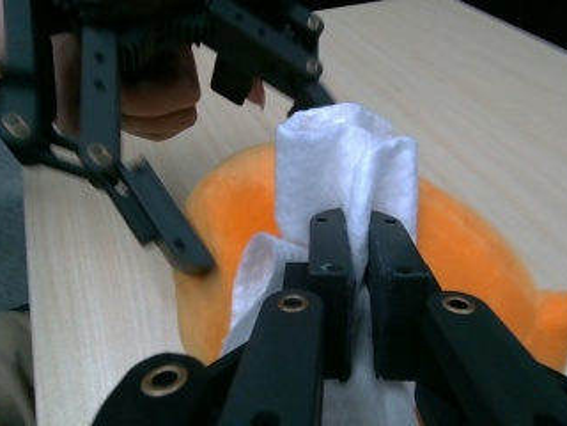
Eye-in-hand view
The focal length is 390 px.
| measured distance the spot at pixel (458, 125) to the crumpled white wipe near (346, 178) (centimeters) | 28.5 |
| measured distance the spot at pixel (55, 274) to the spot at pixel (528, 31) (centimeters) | 168.7 |
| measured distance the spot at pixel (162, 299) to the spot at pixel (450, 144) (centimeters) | 26.2 |
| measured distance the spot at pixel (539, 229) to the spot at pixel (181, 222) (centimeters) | 25.3 |
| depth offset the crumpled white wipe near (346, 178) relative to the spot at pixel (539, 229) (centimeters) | -14.5 |
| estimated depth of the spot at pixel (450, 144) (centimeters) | 32.7 |
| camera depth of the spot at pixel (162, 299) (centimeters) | 23.0 |
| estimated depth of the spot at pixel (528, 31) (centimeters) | 135.5 |
